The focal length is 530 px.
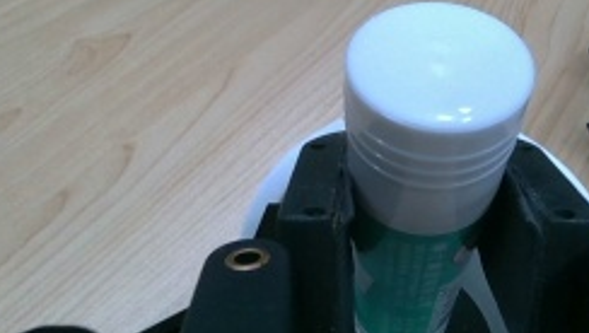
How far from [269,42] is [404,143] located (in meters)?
0.23

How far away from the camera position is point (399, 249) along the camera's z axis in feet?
0.30

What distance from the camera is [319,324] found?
0.08 m

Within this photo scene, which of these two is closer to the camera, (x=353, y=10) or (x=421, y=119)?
(x=421, y=119)

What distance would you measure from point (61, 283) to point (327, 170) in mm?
167

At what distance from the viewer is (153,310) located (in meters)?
0.21

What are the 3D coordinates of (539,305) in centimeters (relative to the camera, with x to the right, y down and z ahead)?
(3.6, 2.1, 7.4)

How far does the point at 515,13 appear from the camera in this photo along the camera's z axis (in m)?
0.29

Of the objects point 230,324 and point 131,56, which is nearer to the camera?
point 230,324

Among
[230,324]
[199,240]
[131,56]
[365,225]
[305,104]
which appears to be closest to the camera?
[230,324]

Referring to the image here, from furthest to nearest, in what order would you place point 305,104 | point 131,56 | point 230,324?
point 131,56, point 305,104, point 230,324

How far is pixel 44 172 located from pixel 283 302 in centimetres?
21.6

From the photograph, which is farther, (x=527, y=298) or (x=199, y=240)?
(x=199, y=240)

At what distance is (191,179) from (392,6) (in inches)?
6.11

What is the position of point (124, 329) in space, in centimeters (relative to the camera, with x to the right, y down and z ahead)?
(-6.3, 6.1, 20.8)

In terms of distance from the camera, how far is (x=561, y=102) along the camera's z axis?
25.4cm

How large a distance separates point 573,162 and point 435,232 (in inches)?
7.29

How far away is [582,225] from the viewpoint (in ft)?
0.23

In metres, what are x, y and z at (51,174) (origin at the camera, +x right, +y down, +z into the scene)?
(-0.107, 0.003, 0.249)

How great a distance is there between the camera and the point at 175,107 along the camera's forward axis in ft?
0.88

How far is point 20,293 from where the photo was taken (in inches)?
8.64

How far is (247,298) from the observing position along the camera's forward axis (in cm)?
6.5
